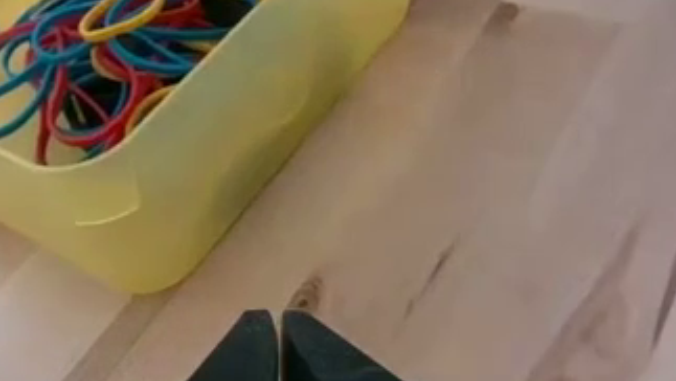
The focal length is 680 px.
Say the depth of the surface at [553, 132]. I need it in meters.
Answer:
~0.230 m
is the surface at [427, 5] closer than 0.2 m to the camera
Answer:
no
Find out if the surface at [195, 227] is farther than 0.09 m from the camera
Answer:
yes
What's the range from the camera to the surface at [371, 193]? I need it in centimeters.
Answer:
~21.8 cm
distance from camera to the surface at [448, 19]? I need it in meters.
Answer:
~0.275 m
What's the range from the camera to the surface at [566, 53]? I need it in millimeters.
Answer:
~255 mm
